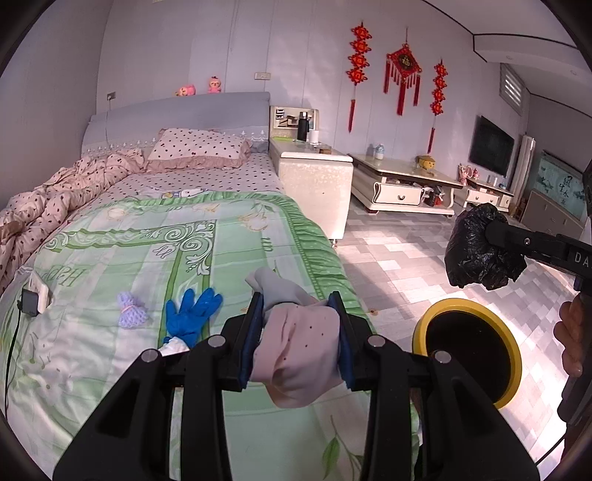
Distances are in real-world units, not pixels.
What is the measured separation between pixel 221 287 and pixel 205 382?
0.408 metres

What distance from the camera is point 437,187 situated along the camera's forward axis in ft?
7.626

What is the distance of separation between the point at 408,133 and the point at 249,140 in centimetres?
196.7

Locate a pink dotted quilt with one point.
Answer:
[56,200]

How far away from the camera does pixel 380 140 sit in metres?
2.387

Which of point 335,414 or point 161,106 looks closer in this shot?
point 335,414

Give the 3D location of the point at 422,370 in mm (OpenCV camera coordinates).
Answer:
(45, 47, 63)

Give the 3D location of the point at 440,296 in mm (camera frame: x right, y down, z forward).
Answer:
(877, 342, 1168)

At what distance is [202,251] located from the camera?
0.540 meters

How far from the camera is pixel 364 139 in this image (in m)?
2.356

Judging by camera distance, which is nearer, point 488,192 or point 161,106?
point 161,106

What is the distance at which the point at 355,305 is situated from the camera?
43.1 centimetres

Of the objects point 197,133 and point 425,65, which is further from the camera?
point 425,65

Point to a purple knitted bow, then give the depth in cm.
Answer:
(131, 309), 31.6 cm

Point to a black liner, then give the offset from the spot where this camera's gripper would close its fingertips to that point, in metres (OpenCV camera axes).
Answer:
(470,348), offset (0.409, 0.220, 0.244)

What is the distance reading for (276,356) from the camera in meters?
0.081

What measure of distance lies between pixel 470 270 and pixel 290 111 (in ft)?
7.104

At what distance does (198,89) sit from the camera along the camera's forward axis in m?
1.734

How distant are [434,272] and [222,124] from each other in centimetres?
203.1

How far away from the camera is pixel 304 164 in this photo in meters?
1.255

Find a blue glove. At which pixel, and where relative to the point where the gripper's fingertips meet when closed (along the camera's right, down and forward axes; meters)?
[192,315], offset (-0.186, 0.099, 0.231)

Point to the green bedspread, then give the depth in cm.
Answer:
(148,252), 52.0 cm

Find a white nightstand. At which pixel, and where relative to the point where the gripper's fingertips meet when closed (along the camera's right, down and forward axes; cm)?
(315, 178), offset (10.4, -39.8, 116.4)
